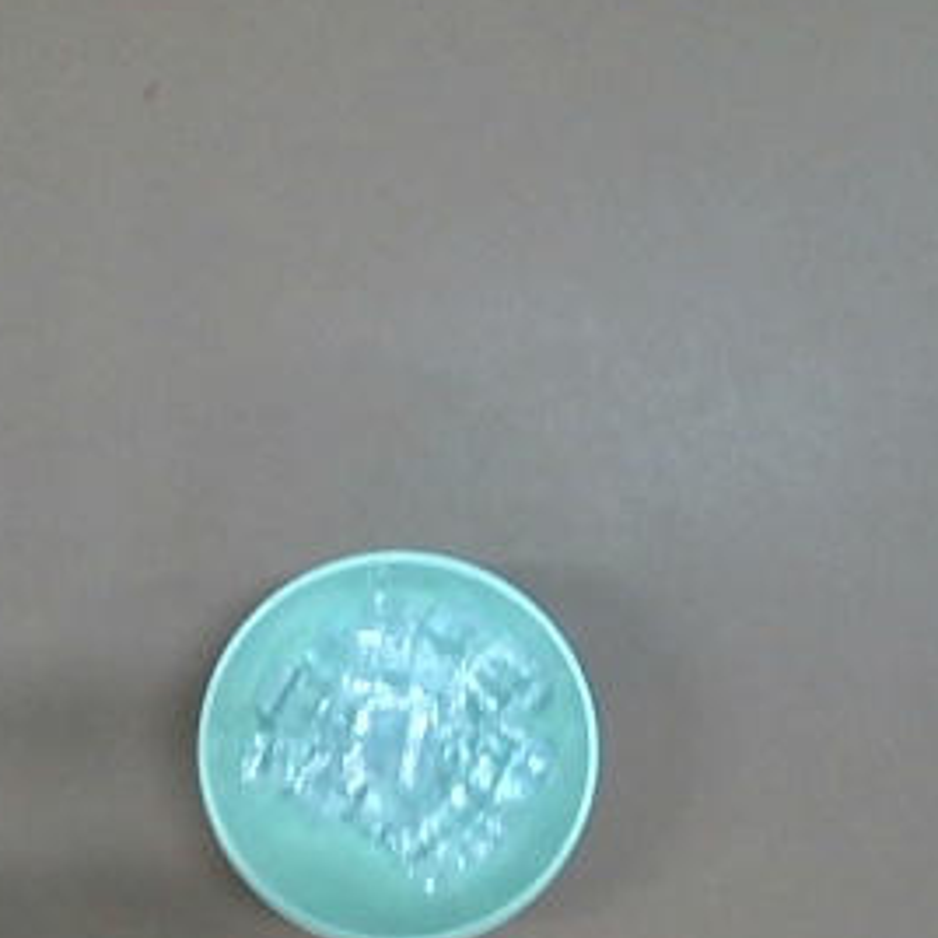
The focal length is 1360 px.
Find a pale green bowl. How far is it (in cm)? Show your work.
Pixel: (320, 873)
Edges: (201, 750), (596, 750)
Size in the image = 596 - 201 = 395 px
Physical size ≈ 13.4 cm
Depth = focal length · physical size / size in the image = 1360 · 13.4 / 395 = 46.1 cm
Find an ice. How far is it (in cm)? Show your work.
Pixel: (400, 729)
Edges: (293, 658), (529, 802)
Size in the image = √((529 - 293)² + (802 - 658)²) = 276 px
Physical size ≈ 9.7 cm
Depth = focal length · physical size / size in the image = 1360 · 9.7 / 276 = 47.8 cm
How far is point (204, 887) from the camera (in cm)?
51.1
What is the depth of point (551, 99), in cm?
48.7
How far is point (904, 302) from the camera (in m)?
0.490
